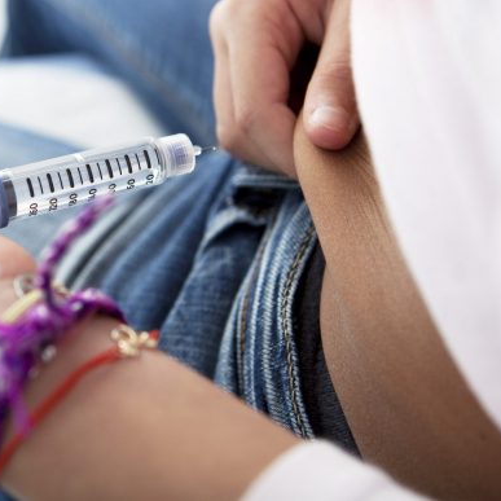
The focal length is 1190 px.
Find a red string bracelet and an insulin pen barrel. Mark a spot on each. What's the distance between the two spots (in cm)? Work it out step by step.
Red string bracelet: pixel (56, 396), depth: about 28.4 cm
Insulin pen barrel: pixel (96, 174), depth: about 37.0 cm
Difference in the image plane: about 5.4 cm
Depth difference = 37.0 - 28.4 = 8.6 cm
Distance = sqrt(difference in the image plane^2 + depth difference^2) = sqrt(5.4^2 + 8.6^2) = 10.2 cm
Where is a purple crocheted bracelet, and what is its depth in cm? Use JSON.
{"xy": [16, 361], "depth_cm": 28.1}
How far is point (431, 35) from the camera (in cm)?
29.7
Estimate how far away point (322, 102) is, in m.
0.349
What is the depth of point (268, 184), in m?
0.416
